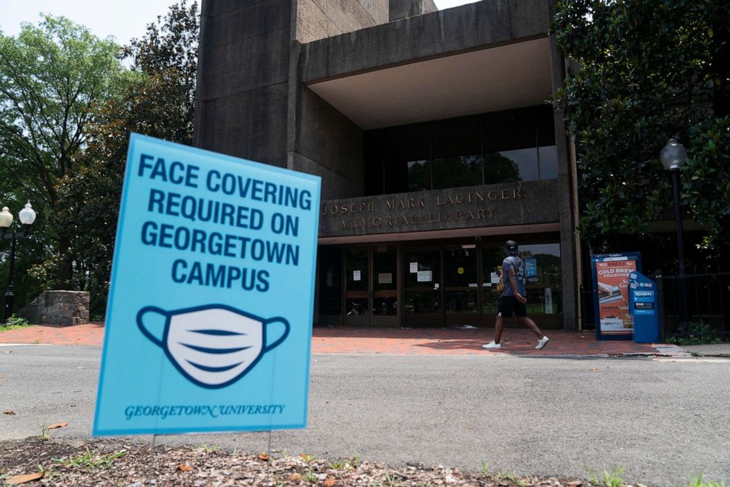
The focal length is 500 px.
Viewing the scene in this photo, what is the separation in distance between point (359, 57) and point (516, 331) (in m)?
9.38

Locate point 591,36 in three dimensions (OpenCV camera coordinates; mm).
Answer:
(4960, -4533, 11062)

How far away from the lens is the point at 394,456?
3195 millimetres

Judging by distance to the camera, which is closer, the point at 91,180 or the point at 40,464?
the point at 40,464

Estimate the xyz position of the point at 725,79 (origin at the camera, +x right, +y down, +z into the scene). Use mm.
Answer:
(7584, -3439, 10625)

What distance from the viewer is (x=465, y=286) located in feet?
53.1

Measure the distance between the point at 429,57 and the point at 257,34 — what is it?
670cm

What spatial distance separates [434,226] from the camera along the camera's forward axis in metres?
14.7

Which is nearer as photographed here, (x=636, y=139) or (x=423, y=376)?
(x=423, y=376)

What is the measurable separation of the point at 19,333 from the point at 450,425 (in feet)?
47.7

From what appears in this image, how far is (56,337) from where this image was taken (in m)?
13.2

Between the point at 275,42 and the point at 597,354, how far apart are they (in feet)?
46.7

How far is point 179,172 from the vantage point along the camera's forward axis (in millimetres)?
2369

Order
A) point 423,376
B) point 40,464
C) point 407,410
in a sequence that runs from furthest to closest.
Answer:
point 423,376 → point 407,410 → point 40,464

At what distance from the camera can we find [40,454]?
3262 millimetres

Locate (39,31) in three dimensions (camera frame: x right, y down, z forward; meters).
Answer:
(-17.50, -11.39, 27.12)

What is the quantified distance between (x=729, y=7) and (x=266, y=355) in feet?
35.4

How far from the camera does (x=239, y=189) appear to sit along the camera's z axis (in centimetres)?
252

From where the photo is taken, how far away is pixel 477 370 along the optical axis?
654 centimetres

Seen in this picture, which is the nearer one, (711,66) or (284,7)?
(711,66)

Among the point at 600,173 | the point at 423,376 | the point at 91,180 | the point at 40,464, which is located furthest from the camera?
the point at 91,180

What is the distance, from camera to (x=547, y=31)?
42.8 ft

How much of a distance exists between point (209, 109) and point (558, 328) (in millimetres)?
13897
